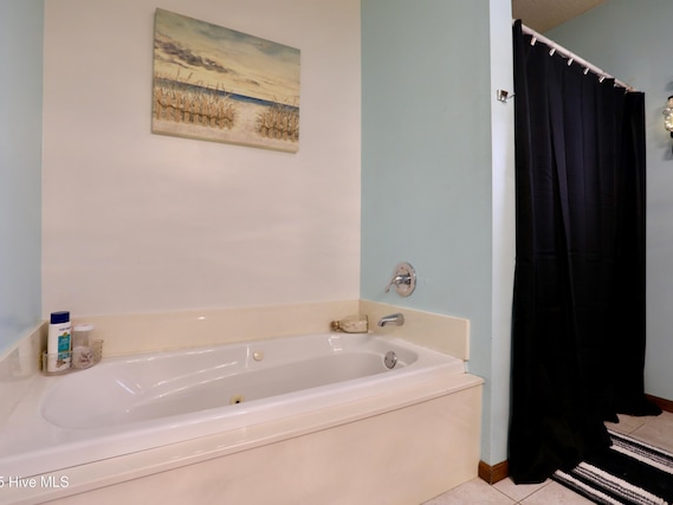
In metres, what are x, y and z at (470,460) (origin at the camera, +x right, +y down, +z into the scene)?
(0.56, 0.86, 1.34)

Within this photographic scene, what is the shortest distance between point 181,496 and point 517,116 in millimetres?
1785

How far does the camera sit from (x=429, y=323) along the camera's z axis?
159 centimetres

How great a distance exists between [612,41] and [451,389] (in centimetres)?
272

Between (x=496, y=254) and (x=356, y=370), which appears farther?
(x=356, y=370)

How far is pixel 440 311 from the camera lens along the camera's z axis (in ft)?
5.10

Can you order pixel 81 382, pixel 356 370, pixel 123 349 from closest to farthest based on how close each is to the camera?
1. pixel 81 382
2. pixel 123 349
3. pixel 356 370

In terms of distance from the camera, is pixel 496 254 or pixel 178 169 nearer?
pixel 496 254

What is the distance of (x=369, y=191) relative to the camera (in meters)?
2.07

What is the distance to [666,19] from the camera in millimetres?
2030

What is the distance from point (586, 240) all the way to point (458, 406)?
3.97 feet

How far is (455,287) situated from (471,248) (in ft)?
0.64

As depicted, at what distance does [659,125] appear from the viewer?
6.80 feet

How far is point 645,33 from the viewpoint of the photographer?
2125 mm

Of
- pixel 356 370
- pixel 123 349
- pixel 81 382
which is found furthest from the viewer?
pixel 356 370

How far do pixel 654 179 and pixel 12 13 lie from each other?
3294 millimetres

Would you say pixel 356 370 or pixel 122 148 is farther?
pixel 356 370

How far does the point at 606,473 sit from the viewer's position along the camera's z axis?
138cm

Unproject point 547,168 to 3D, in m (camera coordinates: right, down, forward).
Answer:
(0.97, -0.39, 1.49)

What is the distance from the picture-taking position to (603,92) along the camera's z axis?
1907mm

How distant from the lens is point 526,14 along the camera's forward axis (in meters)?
2.48

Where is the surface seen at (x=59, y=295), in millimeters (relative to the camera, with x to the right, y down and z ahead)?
(-1190, 184, 1412)

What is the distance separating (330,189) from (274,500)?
1570mm
